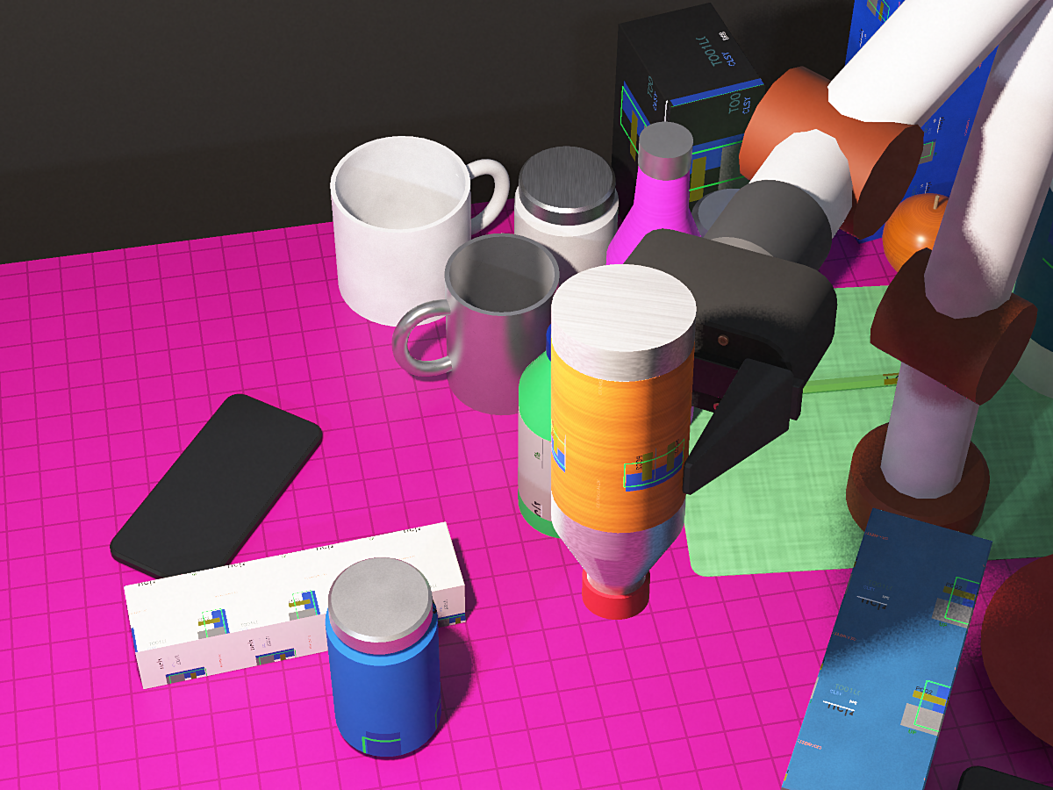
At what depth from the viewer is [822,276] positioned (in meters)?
0.986

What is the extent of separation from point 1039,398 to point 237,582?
20.69 inches

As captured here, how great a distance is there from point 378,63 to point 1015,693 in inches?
31.90

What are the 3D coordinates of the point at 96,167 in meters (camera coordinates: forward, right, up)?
(1.818, -0.356, 0.188)

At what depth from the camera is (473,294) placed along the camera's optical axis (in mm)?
1397

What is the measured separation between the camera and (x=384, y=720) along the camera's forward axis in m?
1.192

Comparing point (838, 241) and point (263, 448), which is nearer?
point (263, 448)

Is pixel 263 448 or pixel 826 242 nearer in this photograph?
pixel 826 242

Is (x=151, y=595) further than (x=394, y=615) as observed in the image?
Yes

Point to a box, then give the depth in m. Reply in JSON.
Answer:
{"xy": [270, 605], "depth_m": 1.247}

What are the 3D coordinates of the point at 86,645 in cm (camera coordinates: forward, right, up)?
(127.4, -25.5, -14.5)

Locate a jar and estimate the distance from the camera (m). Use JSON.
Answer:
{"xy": [568, 206], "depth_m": 1.378}

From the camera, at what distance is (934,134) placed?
1.440 m

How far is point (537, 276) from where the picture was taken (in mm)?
1380

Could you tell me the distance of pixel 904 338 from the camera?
3.976 ft

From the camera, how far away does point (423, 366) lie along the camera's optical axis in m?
1.380

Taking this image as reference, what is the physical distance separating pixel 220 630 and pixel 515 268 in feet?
1.012

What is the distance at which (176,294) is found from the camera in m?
1.459

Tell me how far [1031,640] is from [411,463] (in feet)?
1.274
